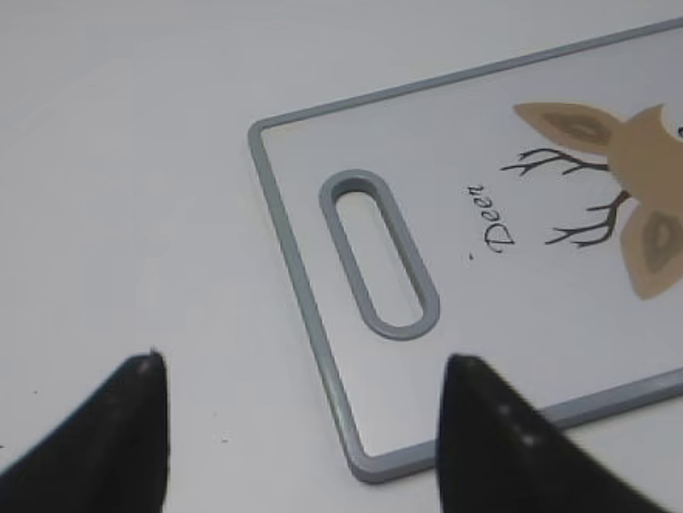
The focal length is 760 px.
the spot at [510, 402] or the spot at [216, 152] farther away ... The spot at [216, 152]
the spot at [37, 10]/the spot at [553, 234] farther from lens ... The spot at [37, 10]
camera-to-spot at [353, 149] distance ... 0.455 meters
the spot at [404, 476] depth from viewpoint ... 0.343 meters
Euclidean distance the spot at [510, 402] to the spot at [553, 234] ... 0.326 meters
